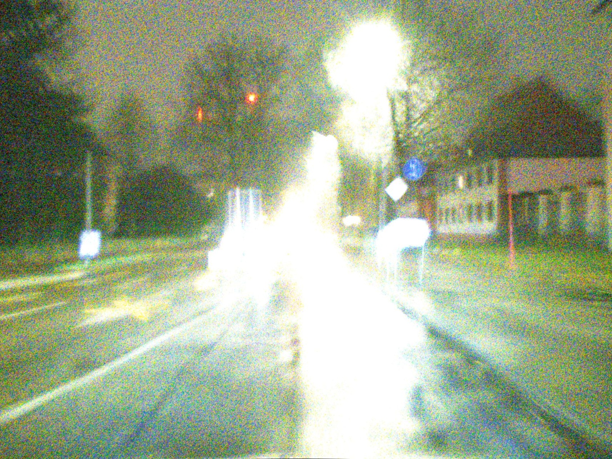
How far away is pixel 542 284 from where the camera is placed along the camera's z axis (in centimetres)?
1607

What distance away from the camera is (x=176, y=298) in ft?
45.0

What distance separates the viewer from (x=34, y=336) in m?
8.65

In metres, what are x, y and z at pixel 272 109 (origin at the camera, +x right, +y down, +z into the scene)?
(-2.32, -7.85, 42.40)

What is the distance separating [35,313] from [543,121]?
47209 millimetres

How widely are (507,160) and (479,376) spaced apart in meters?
43.9

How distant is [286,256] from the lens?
2501cm

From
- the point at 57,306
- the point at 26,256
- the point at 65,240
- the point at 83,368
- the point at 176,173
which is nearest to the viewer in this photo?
the point at 83,368

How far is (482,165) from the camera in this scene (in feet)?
176

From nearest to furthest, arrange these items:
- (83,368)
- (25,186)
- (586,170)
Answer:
(83,368)
(25,186)
(586,170)

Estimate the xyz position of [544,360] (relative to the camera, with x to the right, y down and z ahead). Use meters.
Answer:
(2.85, 1.49, 7.44)

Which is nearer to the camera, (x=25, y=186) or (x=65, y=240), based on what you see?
(x=25, y=186)

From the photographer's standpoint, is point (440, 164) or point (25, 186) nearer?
point (440, 164)

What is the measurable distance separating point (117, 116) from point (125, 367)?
49005mm

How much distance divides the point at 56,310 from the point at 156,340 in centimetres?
382

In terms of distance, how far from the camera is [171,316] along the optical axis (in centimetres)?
1115

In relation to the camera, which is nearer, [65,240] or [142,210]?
[65,240]

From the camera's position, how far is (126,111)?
5321cm

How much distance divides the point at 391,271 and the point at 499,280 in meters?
4.10

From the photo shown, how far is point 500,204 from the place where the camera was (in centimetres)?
4884

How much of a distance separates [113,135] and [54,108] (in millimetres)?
23819

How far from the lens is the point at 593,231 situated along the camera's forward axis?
33220 mm

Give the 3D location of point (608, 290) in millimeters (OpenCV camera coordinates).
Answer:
(6655, 1275, 13704)
